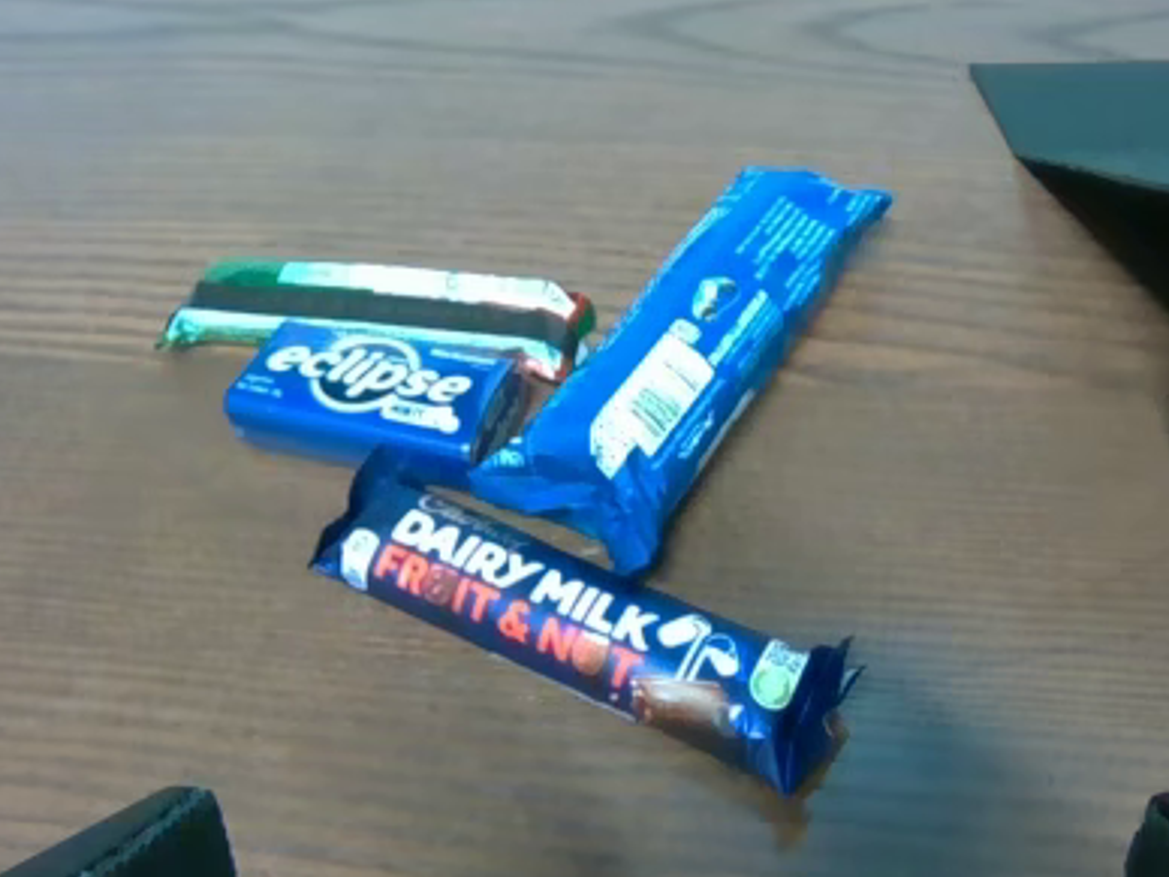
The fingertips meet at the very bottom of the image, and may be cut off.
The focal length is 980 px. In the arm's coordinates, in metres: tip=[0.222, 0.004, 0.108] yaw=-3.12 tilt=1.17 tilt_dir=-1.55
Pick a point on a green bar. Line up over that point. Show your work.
Green bar: pixel (378, 296)
Spot straight below the gripper: below the image
Error right in the image ~ -0.092 m
Error up in the image ~ 0.215 m
Image right, in the arm's axes = (cos(yaw), sin(yaw)) = (cos(-3.12), sin(-3.12)) = (-1.000, -0.022)
Image up, in the arm's axes = (-sin(yaw), cos(yaw)) = (0.022, -1.000)
Move = error right * image right + error up * image up = -0.092 * (-1.000, -0.022) + 0.215 * (0.022, -1.000) = (0.097, -0.213) m
New position = tip + move = (0.222, 0.004) + (0.097, -0.213) = (0.319, -0.209) m
Distance to move = sqrt(0.097**2 + (-0.213)**2) = 0.234 m
Already lined up (within 0.02 m)? 0.234 >= 0.02, so no
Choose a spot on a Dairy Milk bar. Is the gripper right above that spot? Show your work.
Dairy Milk bar: pixel (573, 625)
Spot straight below the gripper: below the image
Error right in the image ~ -0.022 m
Error up in the image ~ 0.095 m
Image right, in the arm's axes = (cos(yaw), sin(yaw)) = (cos(-3.12), sin(-3.12)) = (-1.000, -0.022)
Image up, in the arm's axes = (-sin(yaw), cos(yaw)) = (0.022, -1.000)
Move = error right * image right + error up * image up = -0.022 * (-1.000, -0.022) + 0.095 * (0.022, -1.000) = (0.024, -0.095) m
New position = tip + move = (0.222, 0.004) + (0.024, -0.095) = (0.246, -0.091) m
Distance to move = sqrt(0.024**2 + (-0.095)**2) = 0.098 m
Lined up (within 0.02 m)? 0.098 >= 0.02, so no
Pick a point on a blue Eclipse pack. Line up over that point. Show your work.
Blue Eclipse pack: pixel (378, 387)
Spot straight below the gripper: below the image
Error right in the image ~ -0.083 m
Error up in the image ~ 0.171 m
Image right, in the arm's axes = (cos(yaw), sin(yaw)) = (cos(-3.12), sin(-3.12)) = (-1.000, -0.022)
Image up, in the arm's axes = (-sin(yaw), cos(yaw)) = (0.022, -1.000)
Move = error right * image right + error up * image up = -0.083 * (-1.000, -0.022) + 0.171 * (0.022, -1.000) = (0.087, -0.169) m
New position = tip + move = (0.222, 0.004) + (0.087, -0.169) = (0.309, -0.165) m
Distance to move = sqrt(0.087**2 + (-0.169)**2) = 0.190 m
Already lined up (within 0.02 m)? 0.190 >= 0.02, so no
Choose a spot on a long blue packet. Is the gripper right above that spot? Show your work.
Long blue packet: pixel (694, 363)
Spot straight below the gripper: below the image
Error right in the image ~ 0.006 m
Error up in the image ~ 0.162 m
Image right, in the arm's axes = (cos(yaw), sin(yaw)) = (cos(-3.12), sin(-3.12)) = (-1.000, -0.022)
Image up, in the arm's axes = (-sin(yaw), cos(yaw)) = (0.022, -1.000)
Move = error right * image right + error up * image up = 0.006 * (-1.000, -0.022) + 0.162 * (0.022, -1.000) = (-0.002, -0.162) m
New position = tip + move = (0.222, 0.004) + (-0.002, -0.162) = (0.220, -0.158) m
Distance to move = sqrt((-0.002)**2 + (-0.162)**2) = 0.162 m
Lined up (within 0.02 m)? 0.162 >= 0.02, so no
